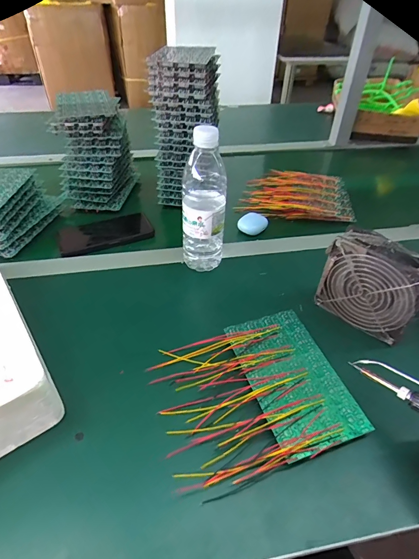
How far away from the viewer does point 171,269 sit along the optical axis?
55.8 cm

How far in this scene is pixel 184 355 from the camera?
430mm

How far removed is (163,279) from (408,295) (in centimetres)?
35.4

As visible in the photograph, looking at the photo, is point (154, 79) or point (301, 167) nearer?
point (154, 79)

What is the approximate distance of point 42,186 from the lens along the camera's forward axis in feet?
2.171

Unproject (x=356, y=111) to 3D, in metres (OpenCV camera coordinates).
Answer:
(0.387, -0.442, 0.891)

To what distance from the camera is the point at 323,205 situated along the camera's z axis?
690mm

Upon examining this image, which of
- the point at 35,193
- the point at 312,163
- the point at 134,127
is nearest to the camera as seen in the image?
the point at 35,193

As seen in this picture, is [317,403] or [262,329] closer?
[317,403]

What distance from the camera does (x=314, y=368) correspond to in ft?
1.335

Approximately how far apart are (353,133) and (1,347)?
3.318 ft

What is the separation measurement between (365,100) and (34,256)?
1141mm

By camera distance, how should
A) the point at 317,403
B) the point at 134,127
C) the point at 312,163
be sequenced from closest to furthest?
the point at 317,403 < the point at 312,163 < the point at 134,127

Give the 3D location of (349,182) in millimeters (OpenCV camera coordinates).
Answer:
(492, -341, 1189)

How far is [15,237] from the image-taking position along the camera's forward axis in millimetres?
578

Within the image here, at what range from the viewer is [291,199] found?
687 mm

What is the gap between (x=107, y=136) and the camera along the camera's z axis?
0.641 meters

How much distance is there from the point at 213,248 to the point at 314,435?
0.314 metres

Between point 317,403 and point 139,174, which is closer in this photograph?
point 317,403

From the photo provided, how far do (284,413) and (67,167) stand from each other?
0.587 metres

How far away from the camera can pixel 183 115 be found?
57.3 cm

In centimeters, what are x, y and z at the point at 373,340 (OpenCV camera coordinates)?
(22.5, 8.3, 46.4)

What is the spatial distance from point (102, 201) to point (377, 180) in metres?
0.863
